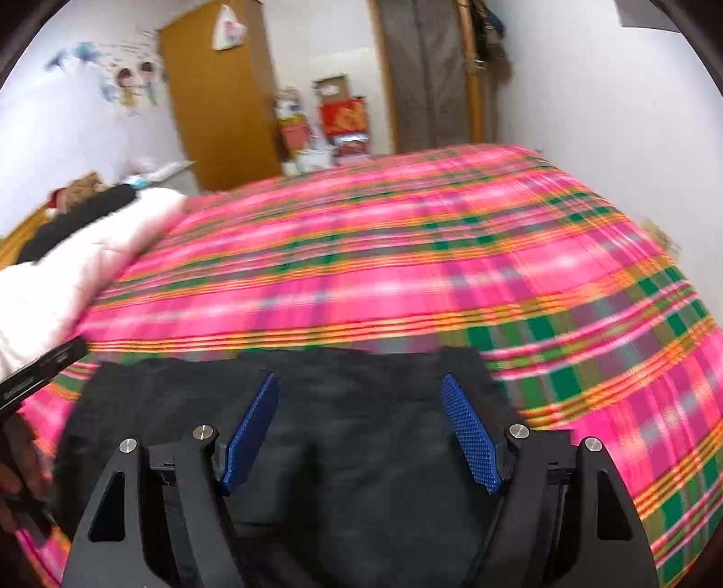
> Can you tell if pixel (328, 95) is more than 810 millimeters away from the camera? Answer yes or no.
yes
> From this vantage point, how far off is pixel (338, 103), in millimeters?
1979 millimeters
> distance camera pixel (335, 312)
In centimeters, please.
37.1 centimeters
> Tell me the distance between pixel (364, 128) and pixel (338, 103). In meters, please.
0.324 meters
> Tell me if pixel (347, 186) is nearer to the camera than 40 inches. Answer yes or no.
yes
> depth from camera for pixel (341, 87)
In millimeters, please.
1912 millimeters
